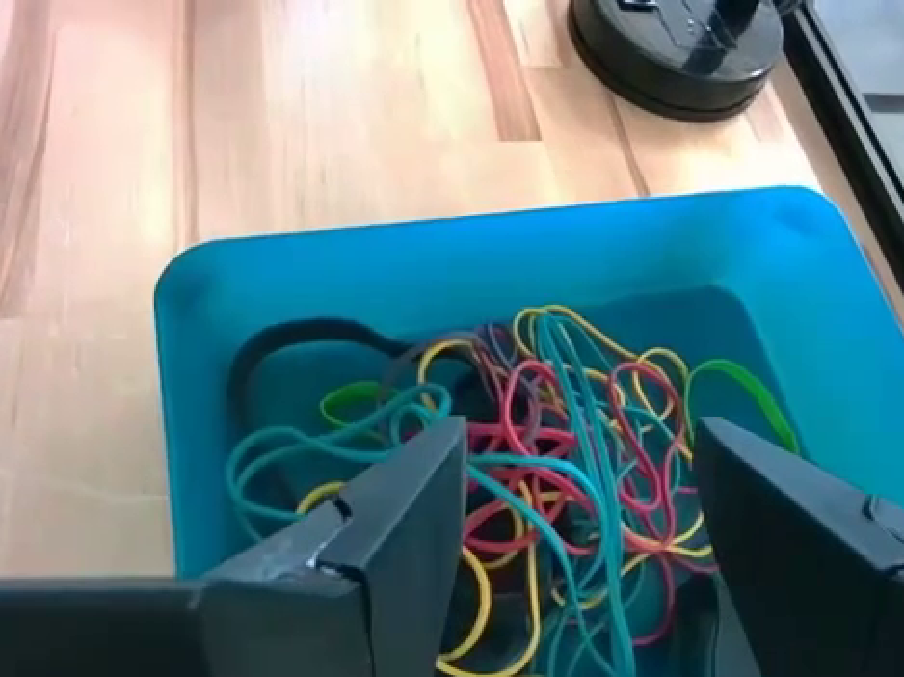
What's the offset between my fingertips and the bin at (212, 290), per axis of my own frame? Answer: left by 0.115m, up by 0.002m, forward by 0.099m
